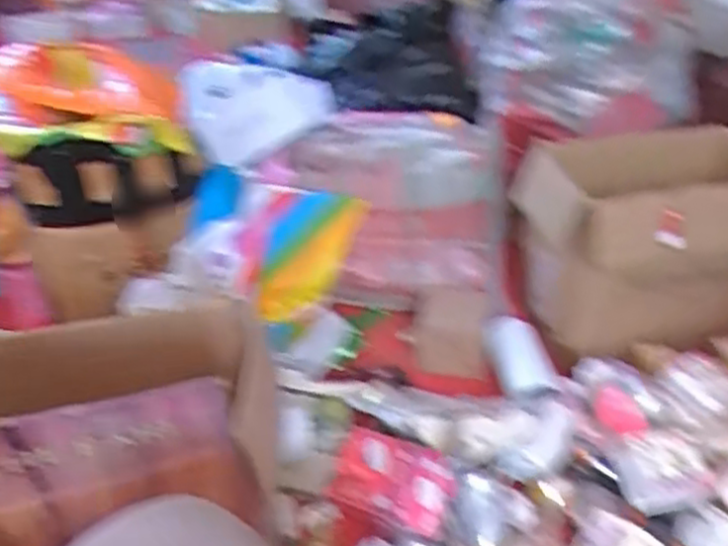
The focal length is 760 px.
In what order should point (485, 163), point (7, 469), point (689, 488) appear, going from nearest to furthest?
point (7, 469), point (689, 488), point (485, 163)

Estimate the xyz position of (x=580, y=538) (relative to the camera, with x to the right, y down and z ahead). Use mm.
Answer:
(259, 319, 905)

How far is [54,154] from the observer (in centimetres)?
121.7

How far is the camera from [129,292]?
1335 millimetres

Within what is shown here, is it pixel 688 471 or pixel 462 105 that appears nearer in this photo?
pixel 688 471

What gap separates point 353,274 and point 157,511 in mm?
898

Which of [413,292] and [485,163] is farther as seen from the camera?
[485,163]

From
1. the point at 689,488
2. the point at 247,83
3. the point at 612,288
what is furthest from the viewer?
the point at 247,83

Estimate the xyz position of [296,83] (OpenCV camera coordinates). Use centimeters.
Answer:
(-15.1, -42.4, 169.3)

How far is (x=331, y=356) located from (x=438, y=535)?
15.83 inches

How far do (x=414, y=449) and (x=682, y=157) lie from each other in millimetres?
741

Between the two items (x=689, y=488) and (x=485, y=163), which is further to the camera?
(x=485, y=163)

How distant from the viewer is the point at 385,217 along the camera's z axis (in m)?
1.31

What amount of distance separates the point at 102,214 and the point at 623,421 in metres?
0.90

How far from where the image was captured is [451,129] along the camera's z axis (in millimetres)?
1430

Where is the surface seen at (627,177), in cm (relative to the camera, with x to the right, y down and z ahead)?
(46.7, -16.9, 133.7)

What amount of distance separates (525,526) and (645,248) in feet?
1.41

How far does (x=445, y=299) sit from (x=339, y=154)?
338 mm

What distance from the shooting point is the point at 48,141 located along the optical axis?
121.0 centimetres

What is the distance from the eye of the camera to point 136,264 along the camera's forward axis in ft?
4.43

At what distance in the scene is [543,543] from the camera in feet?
3.10

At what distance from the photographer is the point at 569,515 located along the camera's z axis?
3.051ft

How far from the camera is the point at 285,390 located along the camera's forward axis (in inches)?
44.92
